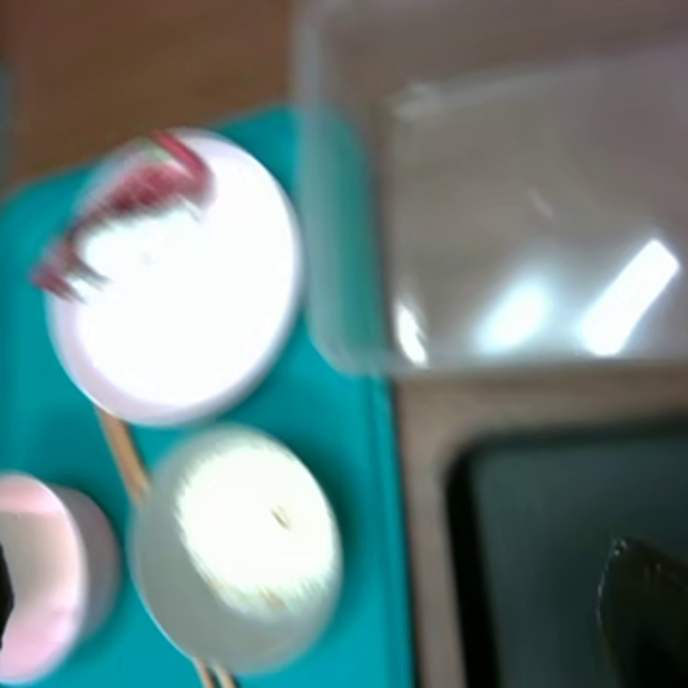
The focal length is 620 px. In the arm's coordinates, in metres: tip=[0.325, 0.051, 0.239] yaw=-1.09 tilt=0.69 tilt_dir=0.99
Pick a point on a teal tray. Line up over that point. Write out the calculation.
Teal tray: pixel (322, 409)
Going straight down, the gripper lands at: (483, 482)
Gap right in the image ≈ -0.090 m
Gap up in the image ≈ 0.038 m
Image right, in the arm's axes = (cos(yaw), sin(yaw)) = (cos(-1.09), sin(-1.09)) = (0.462, -0.887)
Image up, in the arm's axes = (-sin(yaw), cos(yaw)) = (0.887, 0.462)
Move = gap right × image right + gap up × image up = -0.090 × (0.462, -0.887) + 0.038 × (0.887, 0.462) = (-0.008, 0.097) m
Goal = tip + move = (0.325, 0.051) + (-0.008, 0.097) = (0.317, 0.148) m
Distance to move = √((-0.008)² + 0.097²) = 0.097 m
Already lined up (within 0.02 m)? 0.097 ≥ 0.02, so no
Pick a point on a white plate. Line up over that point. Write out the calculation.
White plate: pixel (169, 343)
Going straight down, the gripper lands at: (483, 482)
Gap right in the image ≈ -0.194 m
Gap up in the image ≈ 0.082 m
Image right, in the arm's axes = (cos(yaw), sin(yaw)) = (cos(-1.09), sin(-1.09)) = (0.462, -0.887)
Image up, in the arm's axes = (-sin(yaw), cos(yaw)) = (0.887, 0.462)
Move = gap right × image right + gap up × image up = -0.194 × (0.462, -0.887) + 0.082 × (0.887, 0.462) = (-0.017, 0.210) m
Goal = tip + move = (0.325, 0.051) + (-0.017, 0.210) = (0.308, 0.261) m
Distance to move = √((-0.017)² + 0.210²) = 0.211 m
Already lined up (within 0.02 m)? 0.211 ≥ 0.02, so no
